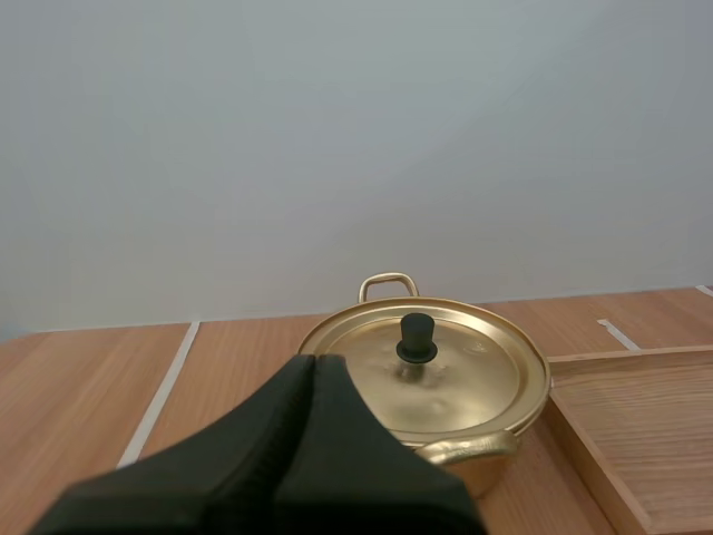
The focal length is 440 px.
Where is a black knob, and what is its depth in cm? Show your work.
Position in the image: (417, 348)
Endpoints: (417, 313), (417, 363)
Apparent size = 363 − 313 = 50 px
True size ≈ 3.3 cm
Depth = focal length × true size / apparent size = 440 × 3.3 / 50 = 29.0 cm
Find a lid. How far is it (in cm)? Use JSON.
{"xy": [441, 368], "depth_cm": 28.1}
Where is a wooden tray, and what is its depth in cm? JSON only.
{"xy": [627, 412], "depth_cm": 32.8}
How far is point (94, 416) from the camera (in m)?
0.355
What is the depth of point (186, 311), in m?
0.488
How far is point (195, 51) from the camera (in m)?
0.383
